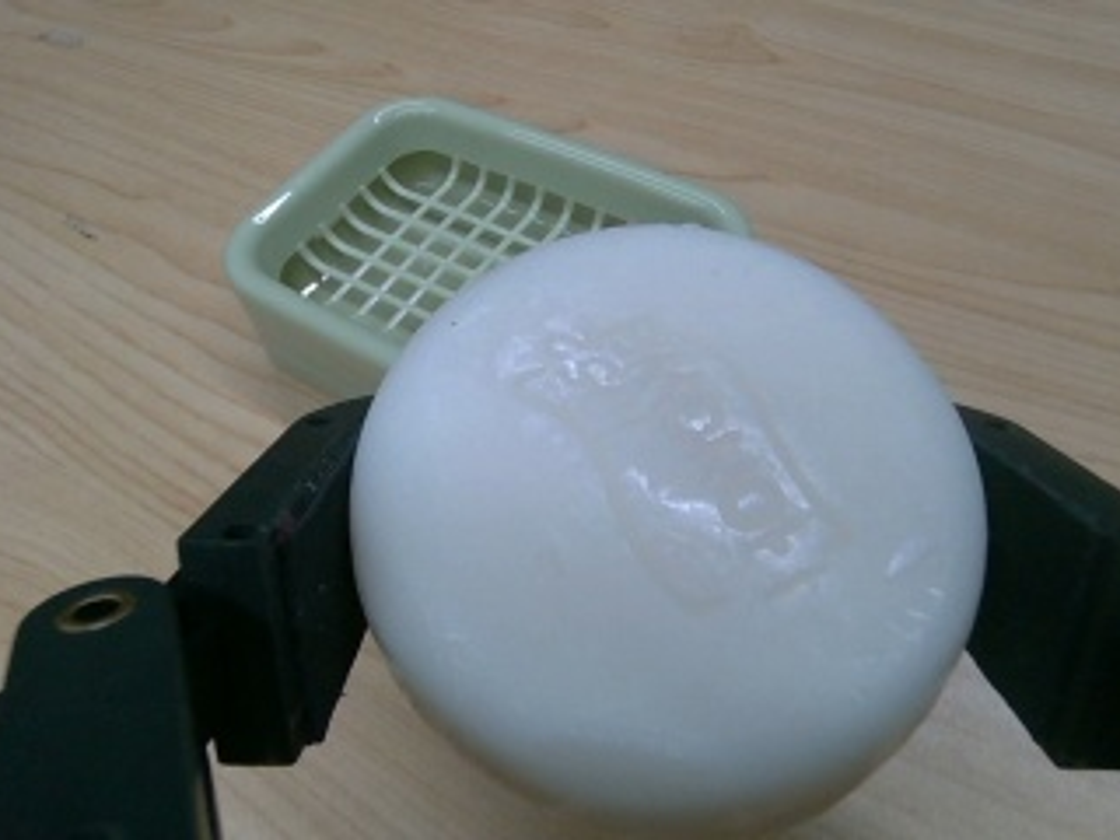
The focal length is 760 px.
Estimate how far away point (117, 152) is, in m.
0.270
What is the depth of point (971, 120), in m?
0.250
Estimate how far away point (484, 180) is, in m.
0.223
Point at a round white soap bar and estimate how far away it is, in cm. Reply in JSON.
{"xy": [670, 519], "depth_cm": 7.0}
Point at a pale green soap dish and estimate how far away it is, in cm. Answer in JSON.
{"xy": [442, 187], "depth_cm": 22.6}
